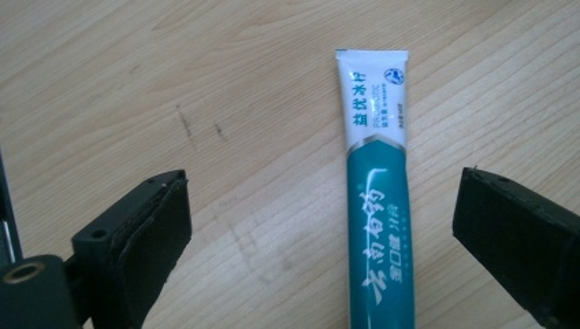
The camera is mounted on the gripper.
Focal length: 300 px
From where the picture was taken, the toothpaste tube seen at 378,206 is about 15.2 centimetres away.
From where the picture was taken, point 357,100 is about 17.7 centimetres away.
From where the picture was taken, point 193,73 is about 22.9 centimetres away.
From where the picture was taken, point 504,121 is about 17.3 centimetres away.
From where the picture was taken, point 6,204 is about 23.1 centimetres away.
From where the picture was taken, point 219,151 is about 20.6 centimetres away.
